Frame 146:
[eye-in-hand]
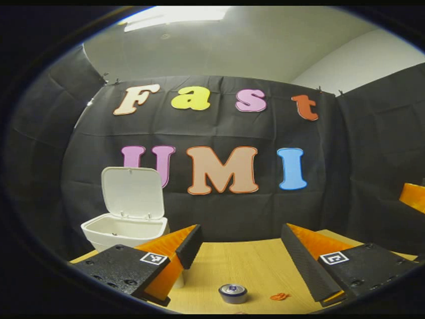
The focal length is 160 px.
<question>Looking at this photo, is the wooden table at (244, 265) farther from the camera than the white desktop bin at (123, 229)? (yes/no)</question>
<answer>yes</answer>
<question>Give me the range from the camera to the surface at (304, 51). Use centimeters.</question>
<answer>The surface at (304, 51) has a depth from the camera of 136.7 cm.</answer>
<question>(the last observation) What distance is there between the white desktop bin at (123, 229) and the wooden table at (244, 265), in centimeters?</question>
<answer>A string stretched from the white desktop bin at (123, 229) to the wooden table at (244, 265) would measure 46.3 cm.</answer>
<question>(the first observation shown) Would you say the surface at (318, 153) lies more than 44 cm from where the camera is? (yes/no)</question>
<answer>yes</answer>
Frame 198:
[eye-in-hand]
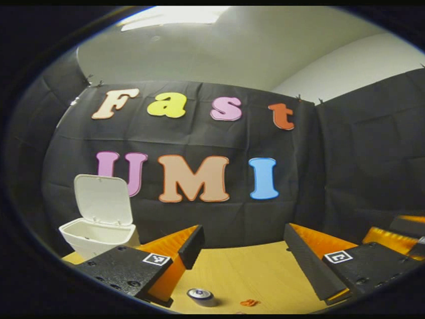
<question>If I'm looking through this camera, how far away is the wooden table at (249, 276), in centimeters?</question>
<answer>The estimated depth of the wooden table at (249, 276) from the camera is 44.7 cm.</answer>
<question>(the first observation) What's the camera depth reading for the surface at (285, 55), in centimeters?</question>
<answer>In camera coordinates, the surface at (285, 55) has a depth of 156.6 cm.</answer>
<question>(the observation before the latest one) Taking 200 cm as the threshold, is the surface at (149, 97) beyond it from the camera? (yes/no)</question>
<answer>no</answer>
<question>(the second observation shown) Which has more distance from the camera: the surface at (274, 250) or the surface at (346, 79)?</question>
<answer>From the camera's viewpoint, the farther of the surface at (346, 79) and the surface at (274, 250) is the surface at (346, 79).</answer>
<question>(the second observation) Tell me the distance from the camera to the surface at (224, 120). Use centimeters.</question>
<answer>The surface at (224, 120) is at a depth of 88.8 cm.</answer>
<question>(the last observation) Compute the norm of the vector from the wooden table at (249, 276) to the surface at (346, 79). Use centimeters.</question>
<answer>The real-world distance between the wooden table at (249, 276) and the surface at (346, 79) is approximately 175.0 cm.</answer>
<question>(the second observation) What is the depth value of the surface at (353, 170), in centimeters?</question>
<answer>The distance between the lens and the surface at (353, 170) is 63.8 cm.</answer>
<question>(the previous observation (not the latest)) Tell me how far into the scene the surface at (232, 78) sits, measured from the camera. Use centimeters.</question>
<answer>Looking through the camera, the surface at (232, 78) is about 94.7 cm away.</answer>
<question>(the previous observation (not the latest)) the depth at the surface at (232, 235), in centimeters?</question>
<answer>The surface at (232, 235) lies at roughly 73.6 cm from the camera.</answer>
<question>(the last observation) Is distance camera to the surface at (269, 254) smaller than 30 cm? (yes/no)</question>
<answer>no</answer>
